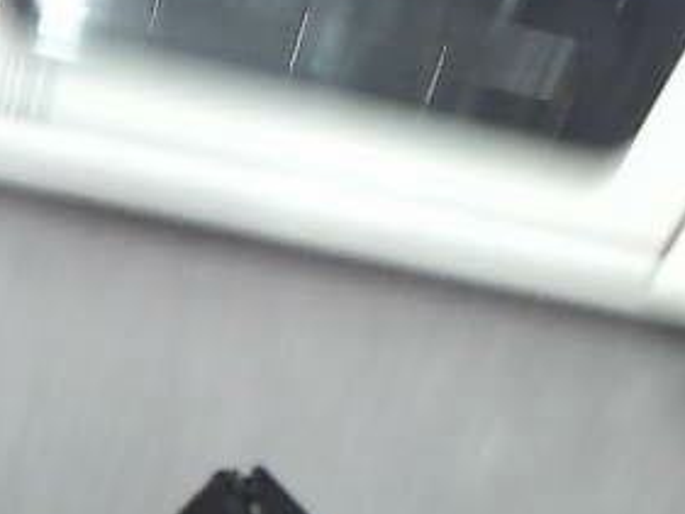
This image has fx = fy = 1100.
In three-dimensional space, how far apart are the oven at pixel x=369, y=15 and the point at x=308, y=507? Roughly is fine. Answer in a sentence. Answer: distance from the oven at pixel x=369, y=15 to the point at x=308, y=507 is roughly 161 mm
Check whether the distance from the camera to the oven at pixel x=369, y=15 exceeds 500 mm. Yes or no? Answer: no
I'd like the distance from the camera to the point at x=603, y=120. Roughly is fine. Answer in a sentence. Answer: The camera sees the point at x=603, y=120 at a depth of 398 mm.
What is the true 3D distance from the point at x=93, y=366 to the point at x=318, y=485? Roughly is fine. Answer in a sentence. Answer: The segment joining the point at x=93, y=366 and the point at x=318, y=485 has a length of 85 mm.
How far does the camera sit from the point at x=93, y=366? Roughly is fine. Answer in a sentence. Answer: The camera is separated from the point at x=93, y=366 by 364 mm.
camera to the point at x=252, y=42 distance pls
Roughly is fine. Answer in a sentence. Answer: In this image, the depth of the point at x=252, y=42 is roughly 368 mm.
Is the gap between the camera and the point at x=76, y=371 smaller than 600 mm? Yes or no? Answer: yes
